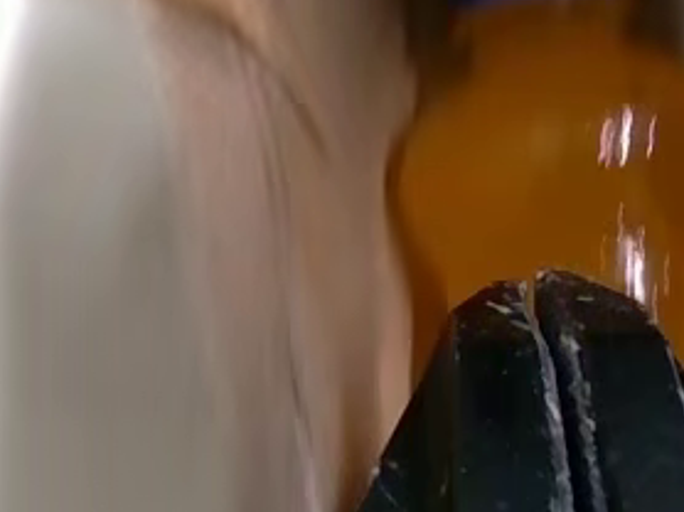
Let me know the depth of pixel x=608, y=380.
[A] 2 inches [B] 3 inches

B

Along the viewing direction, how far away is pixel x=426, y=402?
[A] 3 inches [B] 5 inches [C] 2 inches [D] 1 inch

A

Is the camera more than 1 inch away from pixel x=525, y=382?
[A] No [B] Yes

B

How far is pixel x=645, y=343 from where the picture was taken?
[A] 6 inches [B] 3 inches [C] 2 inches [D] 4 inches

B

Judge whether pixel x=574, y=476 lies more than 6 inches away from the camera.
[A] Yes [B] No

B

